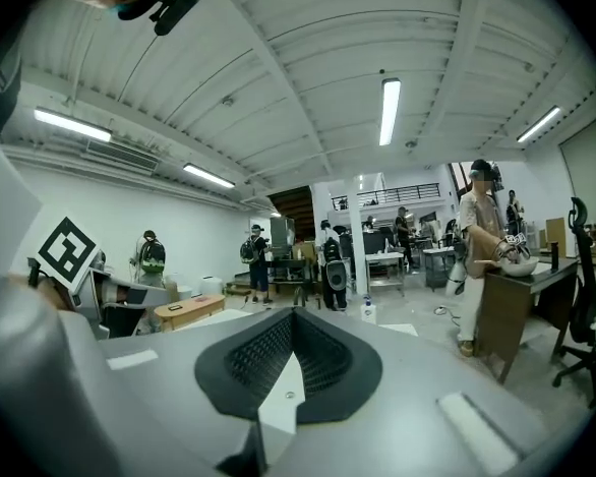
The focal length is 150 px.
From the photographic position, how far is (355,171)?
3.026 meters

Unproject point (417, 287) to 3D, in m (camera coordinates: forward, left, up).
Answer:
(2.658, -2.467, -1.031)

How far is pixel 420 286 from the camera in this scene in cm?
267.1

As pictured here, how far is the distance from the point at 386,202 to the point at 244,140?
12.482 feet

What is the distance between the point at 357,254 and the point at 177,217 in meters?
3.896

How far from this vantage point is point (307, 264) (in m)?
3.320

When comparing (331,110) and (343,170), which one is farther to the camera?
(343,170)

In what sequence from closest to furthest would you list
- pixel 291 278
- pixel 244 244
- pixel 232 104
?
pixel 232 104 < pixel 244 244 < pixel 291 278

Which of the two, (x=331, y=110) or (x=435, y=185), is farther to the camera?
(x=435, y=185)

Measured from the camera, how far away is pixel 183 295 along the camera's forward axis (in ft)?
7.419

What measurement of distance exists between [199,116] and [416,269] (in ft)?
16.543

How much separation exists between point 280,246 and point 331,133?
8.699 ft

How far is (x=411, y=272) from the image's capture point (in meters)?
3.082

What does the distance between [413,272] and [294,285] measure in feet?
9.103

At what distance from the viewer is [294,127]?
76.22 inches

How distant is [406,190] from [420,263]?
1.983 metres

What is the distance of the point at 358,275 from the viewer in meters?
2.941

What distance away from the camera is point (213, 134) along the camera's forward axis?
1.806 m

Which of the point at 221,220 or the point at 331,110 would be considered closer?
the point at 331,110

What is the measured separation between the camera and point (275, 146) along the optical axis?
235.5cm

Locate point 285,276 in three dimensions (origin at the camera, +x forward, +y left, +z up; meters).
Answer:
(3.460, 0.290, -0.865)

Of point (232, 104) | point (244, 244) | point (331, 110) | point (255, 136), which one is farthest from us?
point (244, 244)

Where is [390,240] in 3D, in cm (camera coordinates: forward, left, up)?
(313.1, -204.8, -5.9)
